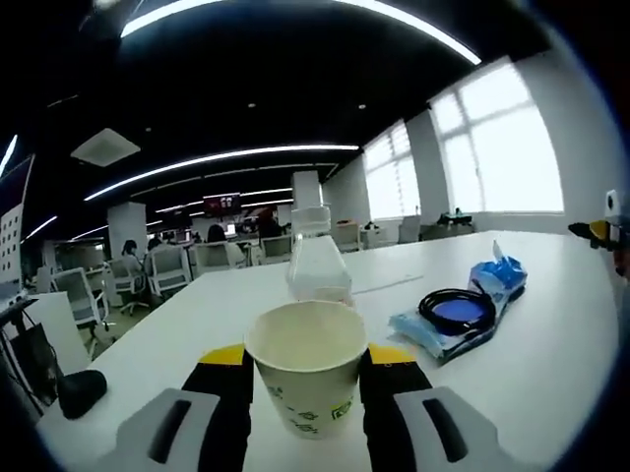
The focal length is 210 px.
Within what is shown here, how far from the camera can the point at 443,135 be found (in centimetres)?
229.2

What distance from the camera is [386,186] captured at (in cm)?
406.2

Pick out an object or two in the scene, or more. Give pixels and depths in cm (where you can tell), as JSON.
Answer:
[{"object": "table", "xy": [551, 334]}, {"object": "black cable coil", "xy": [457, 305]}, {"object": "water bottle", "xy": [317, 261]}, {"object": "paper cup", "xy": [306, 379], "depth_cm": 7.6}]

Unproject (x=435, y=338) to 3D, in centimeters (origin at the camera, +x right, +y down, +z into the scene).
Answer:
(15.4, 11.5, 21.1)

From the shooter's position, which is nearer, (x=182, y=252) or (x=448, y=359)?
(x=448, y=359)

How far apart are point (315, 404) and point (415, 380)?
0.050 metres

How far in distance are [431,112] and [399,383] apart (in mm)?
3632

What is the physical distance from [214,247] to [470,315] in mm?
2464

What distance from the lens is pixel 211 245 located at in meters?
2.266

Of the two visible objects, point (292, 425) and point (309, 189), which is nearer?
point (292, 425)

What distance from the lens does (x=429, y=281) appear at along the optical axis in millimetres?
470

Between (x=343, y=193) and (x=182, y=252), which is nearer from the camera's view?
(x=182, y=252)

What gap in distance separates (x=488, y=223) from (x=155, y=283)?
400.9 cm

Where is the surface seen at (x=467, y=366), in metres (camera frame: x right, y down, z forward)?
(0.181, 0.140, 0.164)

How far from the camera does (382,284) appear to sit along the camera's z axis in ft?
1.680

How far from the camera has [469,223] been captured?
2.037 metres

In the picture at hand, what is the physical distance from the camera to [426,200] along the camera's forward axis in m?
2.906

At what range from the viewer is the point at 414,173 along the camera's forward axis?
10.123 ft
